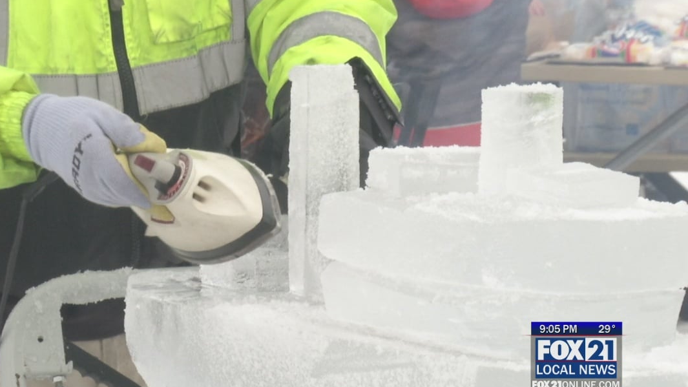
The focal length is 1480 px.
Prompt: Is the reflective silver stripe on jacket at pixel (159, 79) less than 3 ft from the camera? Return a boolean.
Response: False

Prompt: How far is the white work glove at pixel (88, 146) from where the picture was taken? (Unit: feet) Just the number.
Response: 5

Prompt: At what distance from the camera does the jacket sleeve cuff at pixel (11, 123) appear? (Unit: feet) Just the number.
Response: 5

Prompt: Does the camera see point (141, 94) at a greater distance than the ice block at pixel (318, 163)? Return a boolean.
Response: True

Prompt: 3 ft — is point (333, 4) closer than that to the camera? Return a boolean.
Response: False

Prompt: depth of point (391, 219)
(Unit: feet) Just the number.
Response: 5

